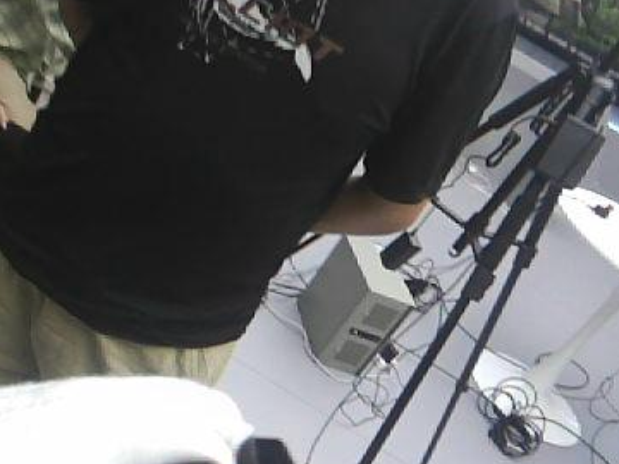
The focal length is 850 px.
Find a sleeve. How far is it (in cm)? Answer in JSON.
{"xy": [411, 158], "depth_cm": 85.7}
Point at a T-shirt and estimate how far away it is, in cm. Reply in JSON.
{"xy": [274, 43], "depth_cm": 76.9}
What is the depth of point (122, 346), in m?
1.00
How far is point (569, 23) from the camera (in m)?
3.50
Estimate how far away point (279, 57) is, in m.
0.77
